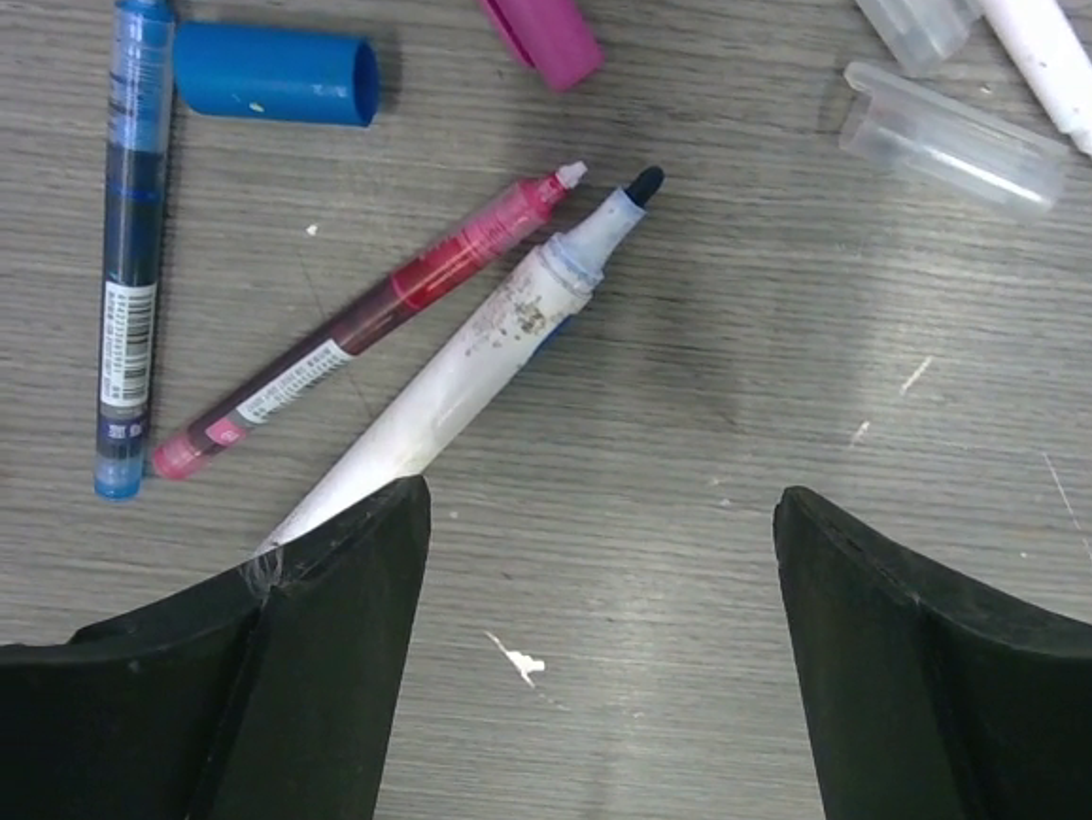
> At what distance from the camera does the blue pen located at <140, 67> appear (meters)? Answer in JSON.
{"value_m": 0.130}
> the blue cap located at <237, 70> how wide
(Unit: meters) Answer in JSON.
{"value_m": 0.014}
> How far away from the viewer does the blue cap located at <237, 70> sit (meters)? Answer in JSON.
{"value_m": 0.123}
